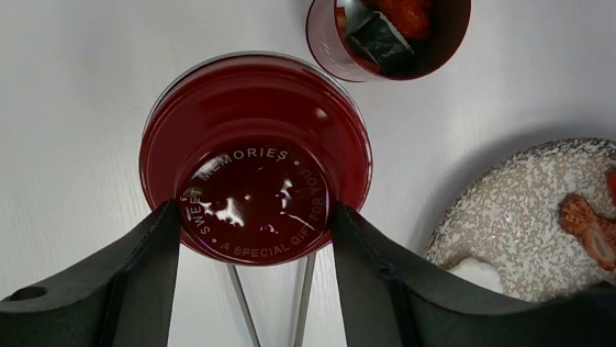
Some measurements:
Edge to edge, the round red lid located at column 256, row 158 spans 5 cm.
